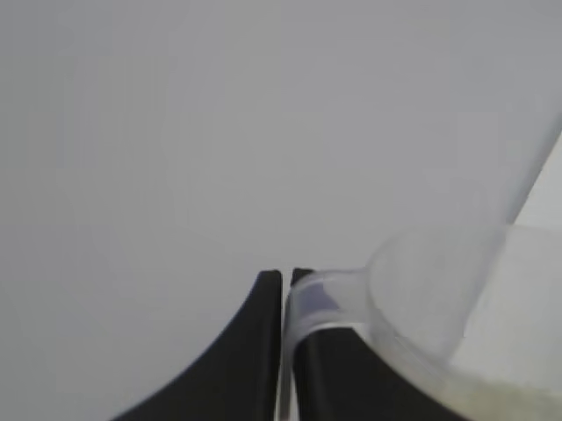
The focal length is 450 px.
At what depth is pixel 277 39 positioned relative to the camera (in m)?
0.485

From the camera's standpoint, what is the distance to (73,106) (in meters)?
0.454

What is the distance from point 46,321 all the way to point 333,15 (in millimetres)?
427

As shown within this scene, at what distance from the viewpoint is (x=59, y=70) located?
0.458m

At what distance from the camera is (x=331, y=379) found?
0.071 meters

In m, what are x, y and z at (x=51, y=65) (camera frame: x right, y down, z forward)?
(-0.239, -0.135, 0.457)

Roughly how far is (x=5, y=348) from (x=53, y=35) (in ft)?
1.016

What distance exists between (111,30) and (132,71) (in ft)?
0.161

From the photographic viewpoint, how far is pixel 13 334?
0.422 meters

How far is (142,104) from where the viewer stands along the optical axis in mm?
462

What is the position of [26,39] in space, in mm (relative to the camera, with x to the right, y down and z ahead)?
(-264, -161, 458)

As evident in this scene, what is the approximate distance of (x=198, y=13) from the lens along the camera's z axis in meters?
0.480

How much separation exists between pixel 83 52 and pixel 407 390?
1.607 ft

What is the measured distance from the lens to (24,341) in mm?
422

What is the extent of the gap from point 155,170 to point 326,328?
0.395m

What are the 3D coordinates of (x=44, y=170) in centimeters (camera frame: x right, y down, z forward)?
(-23.9, -2.8, 44.4)

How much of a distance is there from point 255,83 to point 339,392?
0.438 m

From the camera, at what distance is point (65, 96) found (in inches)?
17.91
